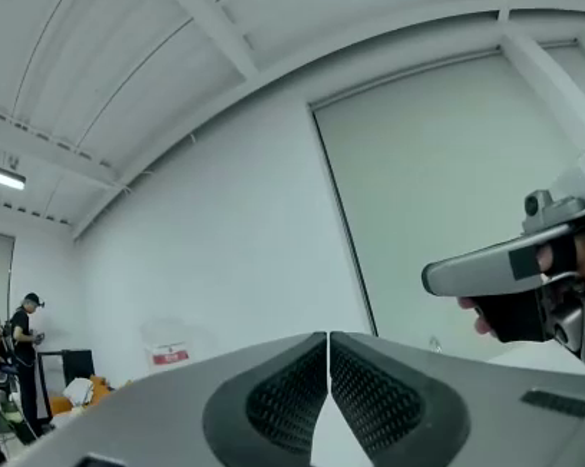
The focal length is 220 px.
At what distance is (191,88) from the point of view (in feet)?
4.79

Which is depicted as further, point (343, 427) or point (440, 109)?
point (440, 109)

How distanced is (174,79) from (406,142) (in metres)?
1.71

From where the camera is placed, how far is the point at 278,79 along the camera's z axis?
149.2 cm

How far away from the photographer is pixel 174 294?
146.7cm

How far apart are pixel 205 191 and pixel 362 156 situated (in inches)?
43.36

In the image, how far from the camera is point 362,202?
45.72 inches

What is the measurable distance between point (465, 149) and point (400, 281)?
85.0 centimetres

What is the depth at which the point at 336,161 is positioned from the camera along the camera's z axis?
51.05 inches

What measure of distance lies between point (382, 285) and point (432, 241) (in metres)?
0.34

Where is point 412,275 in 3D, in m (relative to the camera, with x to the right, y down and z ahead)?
(0.586, 0.214, 0.956)

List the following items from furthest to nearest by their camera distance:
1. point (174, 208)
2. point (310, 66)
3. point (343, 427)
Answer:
point (174, 208) → point (310, 66) → point (343, 427)

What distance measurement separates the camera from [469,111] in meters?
0.96

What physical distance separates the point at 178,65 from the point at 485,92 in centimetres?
212.4

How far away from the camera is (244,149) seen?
4.754 ft

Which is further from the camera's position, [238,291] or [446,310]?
[238,291]

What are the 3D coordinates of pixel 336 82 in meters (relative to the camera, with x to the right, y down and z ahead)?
(0.271, -1.051, 1.293)

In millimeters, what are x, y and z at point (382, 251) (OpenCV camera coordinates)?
(461, 95, 1053)

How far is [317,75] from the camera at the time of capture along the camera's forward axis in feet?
4.30

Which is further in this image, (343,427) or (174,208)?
(174,208)

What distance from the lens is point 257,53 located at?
1.29 metres

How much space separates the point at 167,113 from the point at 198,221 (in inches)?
40.40

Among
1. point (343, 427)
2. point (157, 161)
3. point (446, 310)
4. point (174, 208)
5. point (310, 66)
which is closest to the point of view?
point (343, 427)
